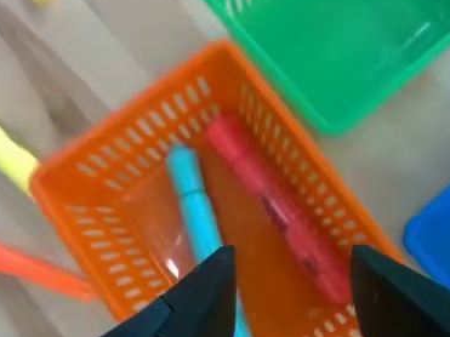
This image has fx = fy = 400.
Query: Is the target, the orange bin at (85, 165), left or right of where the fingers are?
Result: left
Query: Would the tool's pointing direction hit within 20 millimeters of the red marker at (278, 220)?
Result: No
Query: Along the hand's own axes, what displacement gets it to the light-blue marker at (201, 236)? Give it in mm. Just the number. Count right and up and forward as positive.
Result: (-42, -34, +86)
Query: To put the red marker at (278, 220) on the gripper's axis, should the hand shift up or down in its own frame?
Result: down
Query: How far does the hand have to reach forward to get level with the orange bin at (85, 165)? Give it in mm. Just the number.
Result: 83
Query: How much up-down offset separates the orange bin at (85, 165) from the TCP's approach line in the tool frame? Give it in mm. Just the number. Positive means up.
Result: +5
